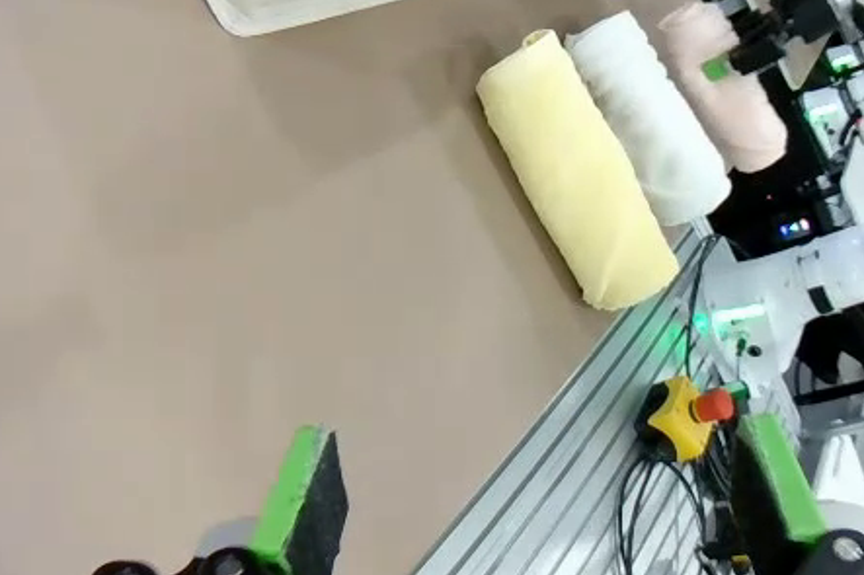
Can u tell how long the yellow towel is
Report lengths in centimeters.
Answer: 20.6
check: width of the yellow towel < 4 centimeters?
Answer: no
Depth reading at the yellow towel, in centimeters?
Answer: 51.8
